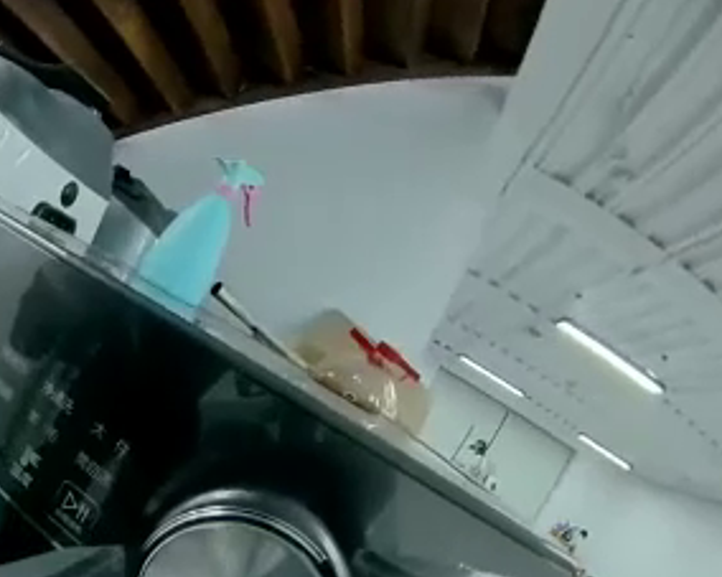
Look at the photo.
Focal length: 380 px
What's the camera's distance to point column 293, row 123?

Approximately 179.2 cm.

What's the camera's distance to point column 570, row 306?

Approximately 387.2 cm.

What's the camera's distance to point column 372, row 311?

Approximately 177.4 cm.

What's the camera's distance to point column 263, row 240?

Approximately 170.7 cm.

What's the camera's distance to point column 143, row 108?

Approximately 174.0 cm.

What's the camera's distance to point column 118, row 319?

Approximately 10.9 cm.

